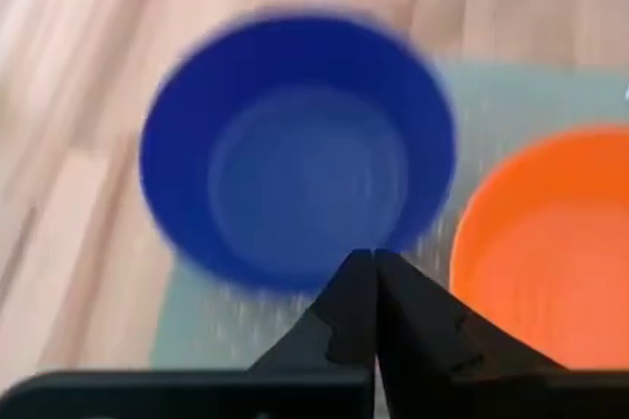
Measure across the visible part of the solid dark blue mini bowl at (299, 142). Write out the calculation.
Physical span ≈ 11.9 cm
Opposite edges: (155, 215), (435, 82)
Span in pixels = √((435 − 155)² + (215 − 82)²) = 310 px
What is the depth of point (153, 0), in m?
0.473
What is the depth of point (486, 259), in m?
0.197
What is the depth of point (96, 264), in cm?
38.4
